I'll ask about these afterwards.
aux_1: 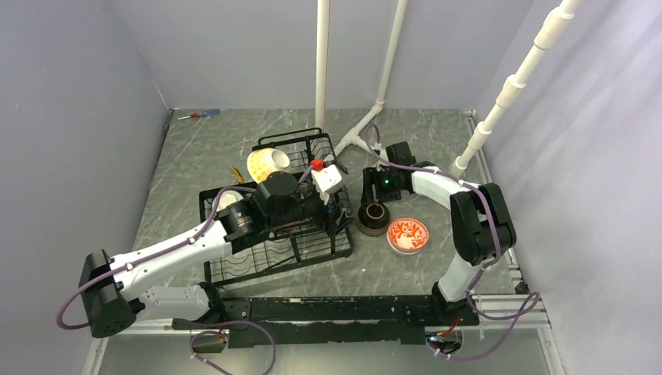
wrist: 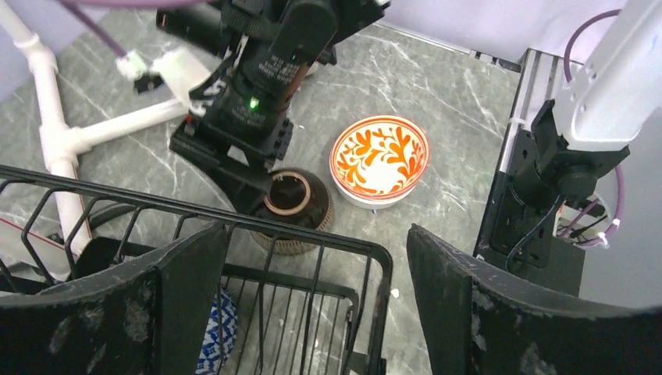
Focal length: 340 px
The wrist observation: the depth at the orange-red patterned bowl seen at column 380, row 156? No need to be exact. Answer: 442 mm.
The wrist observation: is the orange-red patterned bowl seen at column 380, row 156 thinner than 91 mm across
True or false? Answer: False.
